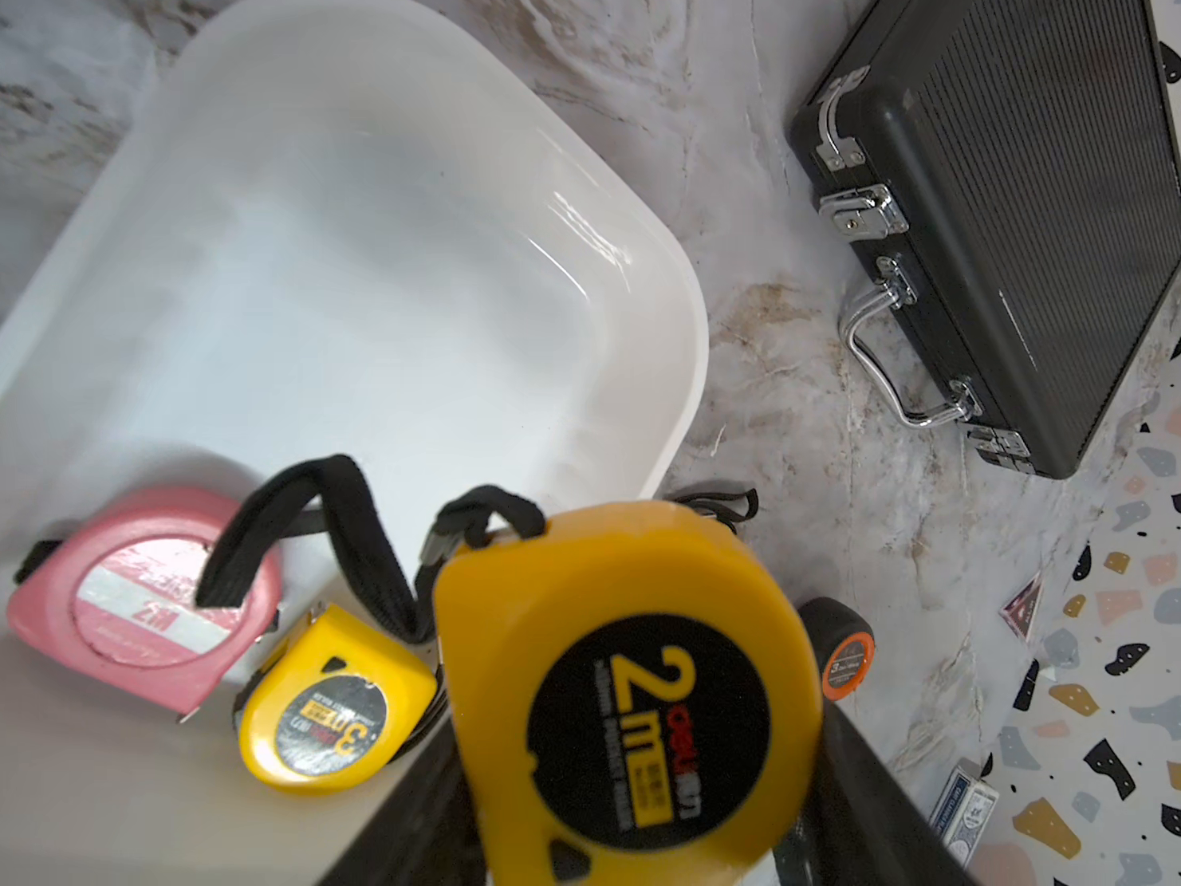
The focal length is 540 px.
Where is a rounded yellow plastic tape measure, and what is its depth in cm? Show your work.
Pixel: (631, 658)
Opposite edges: (456, 729), (816, 669)
Size in the image = √((816 − 456)² + (729 − 669)²) = 365 px
Actual size ≈ 4.9 cm
Distance from the camera = focal length × actual size ÷ size in the image = 540 × 4.9 ÷ 365 = 7.2 cm
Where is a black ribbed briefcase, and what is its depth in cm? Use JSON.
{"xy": [982, 139], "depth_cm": 25.4}
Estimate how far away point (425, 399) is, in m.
0.214
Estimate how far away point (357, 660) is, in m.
0.196
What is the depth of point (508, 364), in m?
0.227
